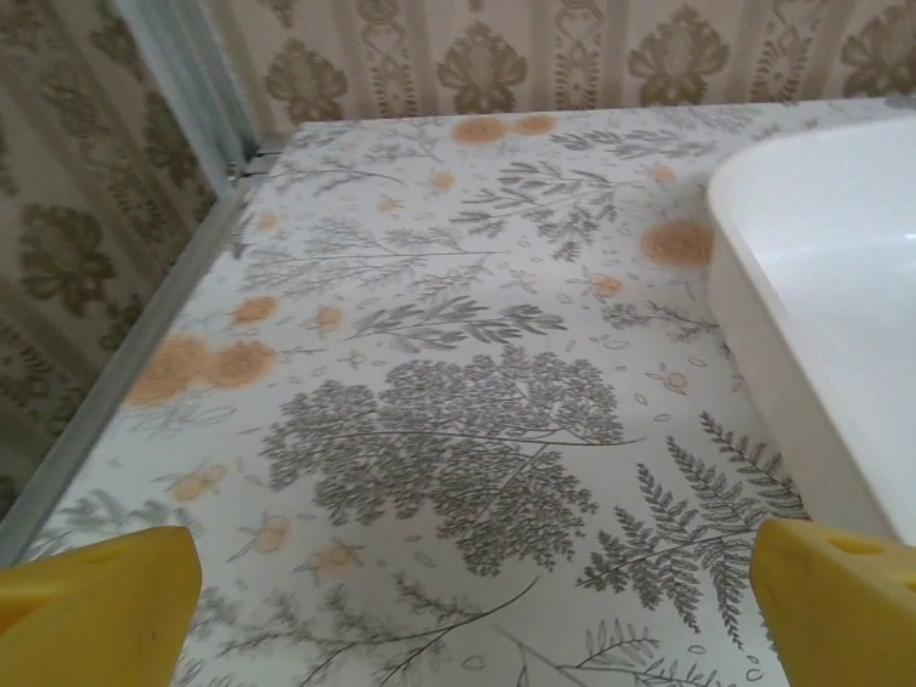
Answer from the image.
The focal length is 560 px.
The white container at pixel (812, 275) lies ahead of the gripper tips, along the gripper axis, by 7 inches.
The lateral move that lines the hand up with the white container is 7 inches right.
